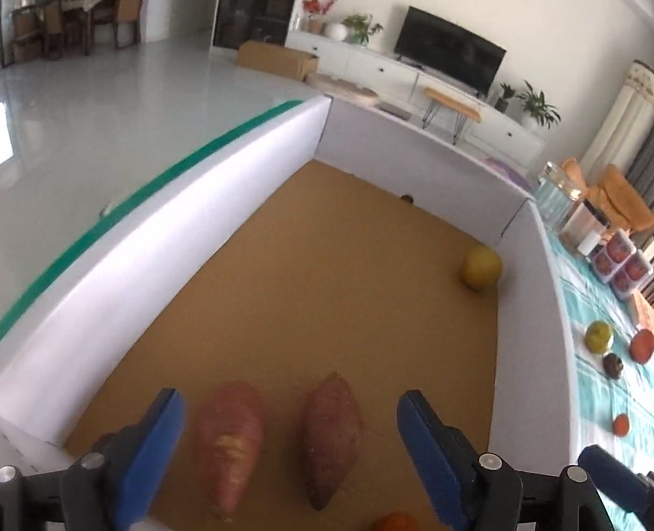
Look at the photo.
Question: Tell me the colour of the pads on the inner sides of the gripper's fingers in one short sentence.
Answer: The finger pads are blue.

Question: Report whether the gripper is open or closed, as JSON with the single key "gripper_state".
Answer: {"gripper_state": "open"}

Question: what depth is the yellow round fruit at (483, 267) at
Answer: 330 millimetres

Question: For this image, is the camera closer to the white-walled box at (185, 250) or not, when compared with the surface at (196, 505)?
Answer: no

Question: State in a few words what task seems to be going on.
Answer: Sorting produce in a box

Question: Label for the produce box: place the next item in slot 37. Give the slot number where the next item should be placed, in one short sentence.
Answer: The next item should go in slot 37.

